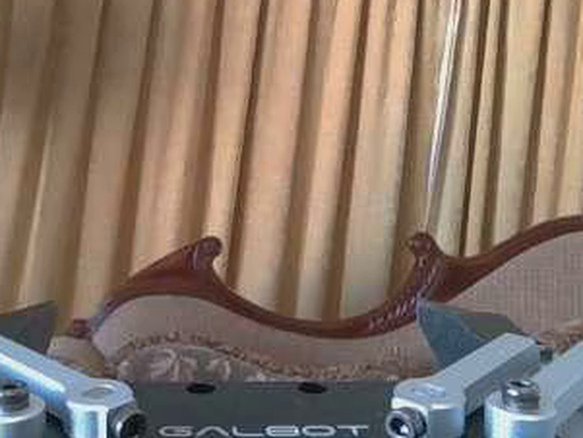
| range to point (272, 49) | 2.54 m |
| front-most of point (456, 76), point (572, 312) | point (572, 312) |
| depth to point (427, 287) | 2.09 m |
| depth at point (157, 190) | 2.54 m |
